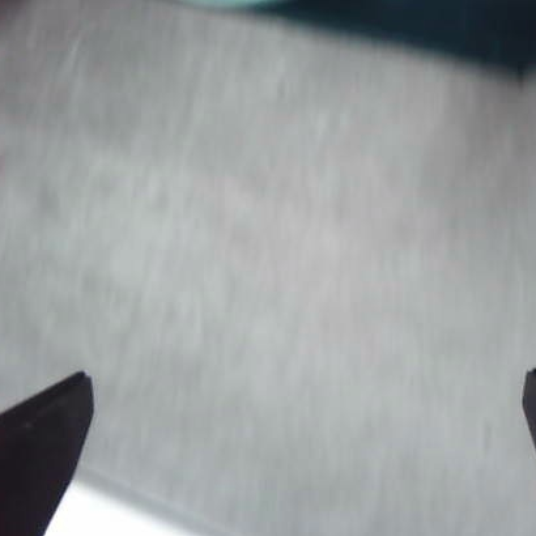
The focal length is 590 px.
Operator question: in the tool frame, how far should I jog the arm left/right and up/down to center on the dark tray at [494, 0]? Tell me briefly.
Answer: Move 7.5 centimeters right and 7.9 centimeters up.
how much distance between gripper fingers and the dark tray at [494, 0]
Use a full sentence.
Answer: The distance separating the dark tray from the fingertips is 19.1 centimeters.
